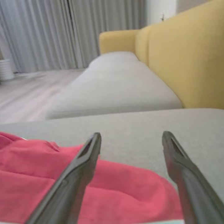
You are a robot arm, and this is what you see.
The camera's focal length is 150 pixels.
Prompt: Are the camera and the shorts located at (23, 174) separated by more than 0.11 m? Write 1 for yes and 0 for no.
Response: 1

Prompt: Calculate the distance from point (149, 132) to the shorts located at (23, 174). Roughly is fine.
Response: 0.2 m

Prompt: I'm checking: point (103, 49) further than 1.8 m from the camera? Write 1 for yes and 0 for no.
Response: 1

